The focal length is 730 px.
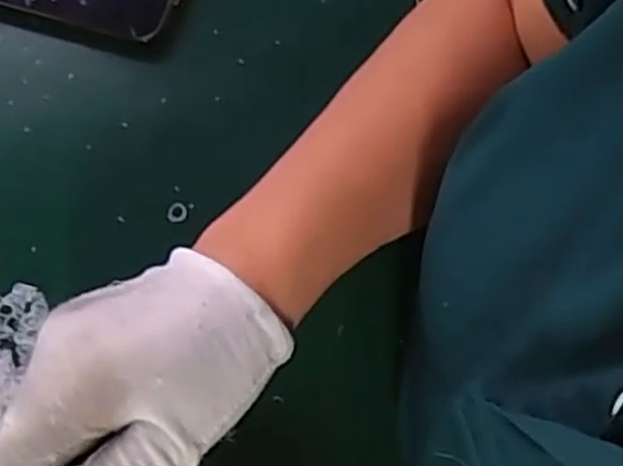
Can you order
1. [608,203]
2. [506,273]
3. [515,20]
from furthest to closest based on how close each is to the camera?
[515,20] > [506,273] > [608,203]

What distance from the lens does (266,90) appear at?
0.395 meters

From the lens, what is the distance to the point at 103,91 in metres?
0.386

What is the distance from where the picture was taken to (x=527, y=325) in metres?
0.210

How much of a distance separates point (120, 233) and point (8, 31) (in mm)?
132

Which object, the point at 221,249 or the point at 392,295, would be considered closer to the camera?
the point at 221,249

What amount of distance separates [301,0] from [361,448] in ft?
0.801

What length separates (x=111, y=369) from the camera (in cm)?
23.3

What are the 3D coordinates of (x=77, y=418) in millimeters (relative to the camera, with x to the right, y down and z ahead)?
(-77, 61, 230)

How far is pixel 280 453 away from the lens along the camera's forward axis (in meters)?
0.342

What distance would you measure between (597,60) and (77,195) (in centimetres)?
25.2

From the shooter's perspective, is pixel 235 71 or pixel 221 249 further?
pixel 235 71

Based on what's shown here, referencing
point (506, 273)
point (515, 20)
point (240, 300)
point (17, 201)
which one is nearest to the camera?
point (506, 273)

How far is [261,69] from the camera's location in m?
0.400

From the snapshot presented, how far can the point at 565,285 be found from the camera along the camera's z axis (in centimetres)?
20.4

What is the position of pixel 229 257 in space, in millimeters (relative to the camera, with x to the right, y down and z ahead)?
(-32, 10, 279)

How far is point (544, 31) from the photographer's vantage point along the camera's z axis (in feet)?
1.015

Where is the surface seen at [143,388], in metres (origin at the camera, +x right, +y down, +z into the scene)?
(-0.056, 0.052, 0.234)

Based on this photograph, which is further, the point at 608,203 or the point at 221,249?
the point at 221,249

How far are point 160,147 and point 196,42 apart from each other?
0.063 metres

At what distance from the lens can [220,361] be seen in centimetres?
25.0

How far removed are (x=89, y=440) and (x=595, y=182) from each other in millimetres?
173

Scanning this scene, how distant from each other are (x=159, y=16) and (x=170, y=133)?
0.214ft
